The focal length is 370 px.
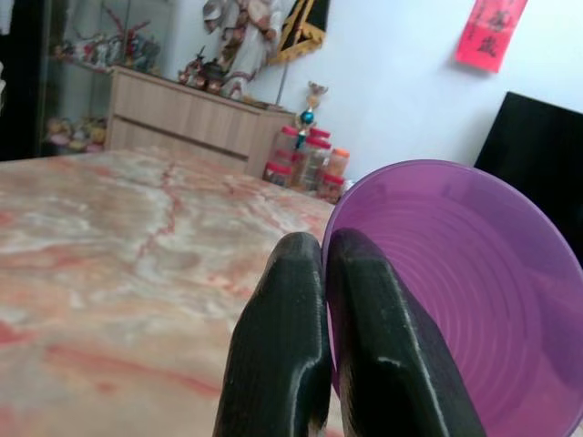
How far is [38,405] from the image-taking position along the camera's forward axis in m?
0.236

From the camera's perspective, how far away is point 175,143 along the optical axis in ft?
4.204

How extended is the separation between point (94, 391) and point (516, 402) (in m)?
0.262

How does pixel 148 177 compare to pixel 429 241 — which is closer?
pixel 429 241

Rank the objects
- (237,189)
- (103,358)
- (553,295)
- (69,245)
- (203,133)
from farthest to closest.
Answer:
(203,133) → (237,189) → (69,245) → (103,358) → (553,295)

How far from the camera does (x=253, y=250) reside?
21.35 inches

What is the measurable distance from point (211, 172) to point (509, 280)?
828 millimetres

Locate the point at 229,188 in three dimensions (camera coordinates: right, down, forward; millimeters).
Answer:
(-141, -71, 813)

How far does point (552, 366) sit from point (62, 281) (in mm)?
387

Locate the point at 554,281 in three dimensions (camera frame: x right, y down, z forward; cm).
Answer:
(7.7, 1.8, 10.7)

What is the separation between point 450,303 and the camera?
132 millimetres

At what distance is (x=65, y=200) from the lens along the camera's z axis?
0.515m

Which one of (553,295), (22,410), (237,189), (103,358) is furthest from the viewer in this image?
(237,189)

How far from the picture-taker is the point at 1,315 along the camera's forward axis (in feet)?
0.965

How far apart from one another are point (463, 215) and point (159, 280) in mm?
350

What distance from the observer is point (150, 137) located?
1.295m

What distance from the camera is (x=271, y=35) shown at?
4.797ft

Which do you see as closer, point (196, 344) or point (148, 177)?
point (196, 344)

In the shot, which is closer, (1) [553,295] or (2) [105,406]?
(1) [553,295]

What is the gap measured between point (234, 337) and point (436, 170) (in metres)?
0.082

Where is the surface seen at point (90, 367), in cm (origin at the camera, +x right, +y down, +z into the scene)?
(-15.1, 11.0, 27.3)

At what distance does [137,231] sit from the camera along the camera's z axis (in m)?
0.491
